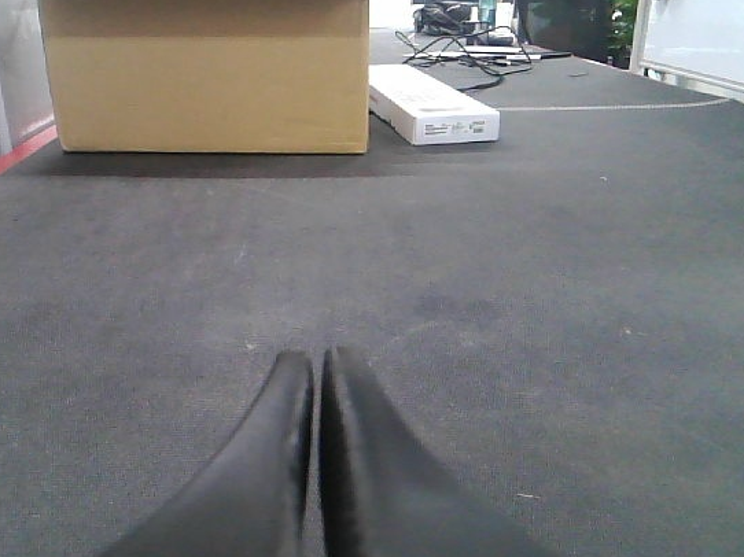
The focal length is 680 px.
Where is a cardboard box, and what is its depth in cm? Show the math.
Position in the image: (166, 63)
Opposite edges: (46, 63), (366, 65)
Span in pixels = √((366 − 46)² + (65 − 63)²) = 320 px
True span ≈ 44.4 cm
Depth = focal length × true span ÷ span in pixels = 680 × 44.4 ÷ 320 = 94.3 cm
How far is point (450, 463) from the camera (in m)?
0.371
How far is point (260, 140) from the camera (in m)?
0.989
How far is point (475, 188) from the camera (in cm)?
83.8
